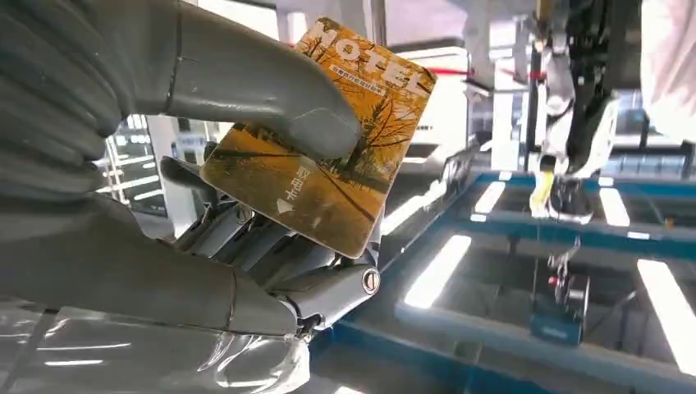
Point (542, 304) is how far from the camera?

Looking through the camera, point (542, 304) is about 221 centimeters away.

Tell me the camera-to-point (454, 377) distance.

Point (454, 377) appears at a camera distance of 226 centimeters.

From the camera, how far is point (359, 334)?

Point (359, 334) has a depth from the camera of 247 centimeters.

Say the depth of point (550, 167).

The distance between the lens and point (550, 167) is 174 centimeters.

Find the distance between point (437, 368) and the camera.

In camera coordinates, point (437, 368) has a depth of 230 centimeters.

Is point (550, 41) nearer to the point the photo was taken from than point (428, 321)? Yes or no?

Yes

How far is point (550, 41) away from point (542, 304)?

The distance from point (550, 41) to point (542, 304) is 153 centimeters.

